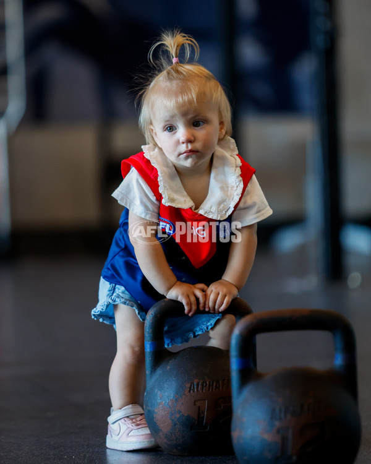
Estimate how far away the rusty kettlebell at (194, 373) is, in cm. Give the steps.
Edges: (177, 301), (181, 455)
Physical span: about 30.1 cm
Span in pixels = sqrt((181 - 177)^2 + (455 - 301)^2) = 154 px
Focal length: about 1340 px
Depth = focal length * physical span / span in pixels = 1340 * 30.1 / 154 = 261.9 cm
